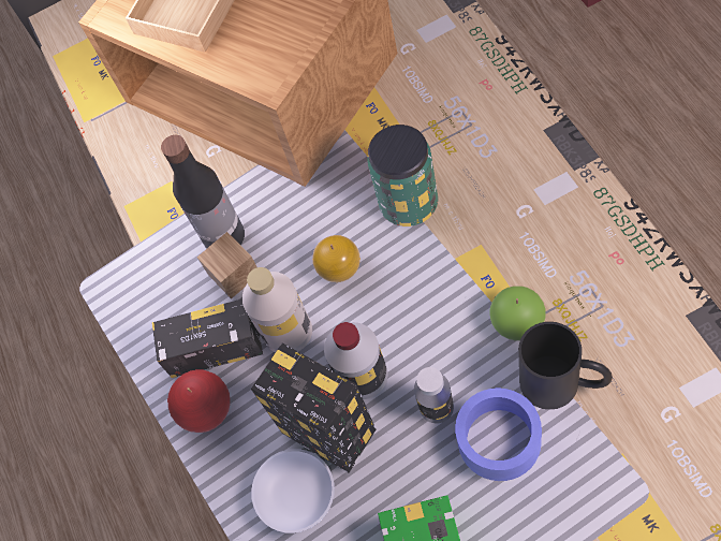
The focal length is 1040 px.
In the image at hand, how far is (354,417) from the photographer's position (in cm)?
118.2

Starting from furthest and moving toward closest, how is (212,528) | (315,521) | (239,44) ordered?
1. (212,528)
2. (239,44)
3. (315,521)

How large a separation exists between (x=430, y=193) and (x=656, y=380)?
0.360m

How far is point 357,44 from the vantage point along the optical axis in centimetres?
140.2

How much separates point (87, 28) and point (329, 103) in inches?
13.55

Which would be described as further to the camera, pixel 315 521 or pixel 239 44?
pixel 239 44

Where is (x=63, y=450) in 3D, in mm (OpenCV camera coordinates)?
(-673, 408, 2341)

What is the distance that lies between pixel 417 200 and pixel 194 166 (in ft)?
0.943

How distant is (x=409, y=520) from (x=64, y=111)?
194.4 cm

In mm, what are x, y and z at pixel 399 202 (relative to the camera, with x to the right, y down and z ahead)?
(50, -87, 1335)

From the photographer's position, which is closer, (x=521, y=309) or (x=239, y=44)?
(x=521, y=309)

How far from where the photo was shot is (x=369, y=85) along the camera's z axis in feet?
4.890

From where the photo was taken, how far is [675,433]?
4.034 feet

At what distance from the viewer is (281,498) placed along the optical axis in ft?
4.123

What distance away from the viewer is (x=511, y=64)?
58.65 inches

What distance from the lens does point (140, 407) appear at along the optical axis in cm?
236.0

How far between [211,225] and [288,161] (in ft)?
0.466

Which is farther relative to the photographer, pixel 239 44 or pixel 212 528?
pixel 212 528

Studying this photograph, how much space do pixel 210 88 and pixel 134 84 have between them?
115mm

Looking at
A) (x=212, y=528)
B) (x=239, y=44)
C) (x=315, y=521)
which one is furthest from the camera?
(x=212, y=528)

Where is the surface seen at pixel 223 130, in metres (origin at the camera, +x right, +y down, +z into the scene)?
(-0.197, -0.202, 1.495)

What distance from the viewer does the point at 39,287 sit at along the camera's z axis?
254.0cm

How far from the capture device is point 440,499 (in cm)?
117.6
